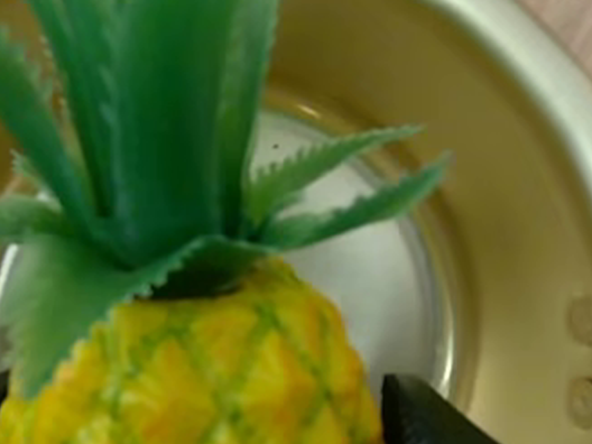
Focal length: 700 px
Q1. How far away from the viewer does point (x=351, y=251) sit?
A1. Approx. 18.6 centimetres

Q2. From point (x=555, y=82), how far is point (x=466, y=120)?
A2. Approx. 2.4 centimetres

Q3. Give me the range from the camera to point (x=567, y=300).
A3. Approx. 13.3 centimetres

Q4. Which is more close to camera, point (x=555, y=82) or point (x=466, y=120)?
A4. Point (x=555, y=82)

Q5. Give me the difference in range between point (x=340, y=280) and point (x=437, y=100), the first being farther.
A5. Approx. 4.3 centimetres

